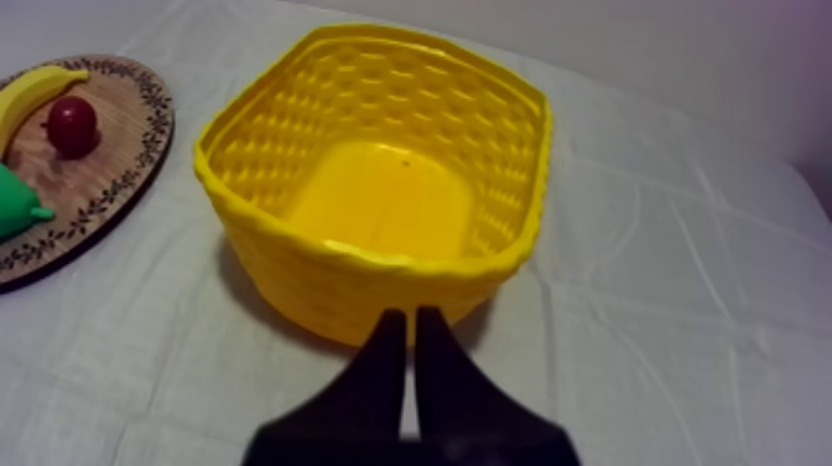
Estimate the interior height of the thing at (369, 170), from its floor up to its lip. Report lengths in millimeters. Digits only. 106
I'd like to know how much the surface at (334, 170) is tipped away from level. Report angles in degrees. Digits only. 8
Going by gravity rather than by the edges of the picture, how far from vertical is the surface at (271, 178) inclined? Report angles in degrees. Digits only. 14
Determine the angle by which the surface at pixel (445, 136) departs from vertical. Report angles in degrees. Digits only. 12
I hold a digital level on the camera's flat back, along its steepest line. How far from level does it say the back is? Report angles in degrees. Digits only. 43
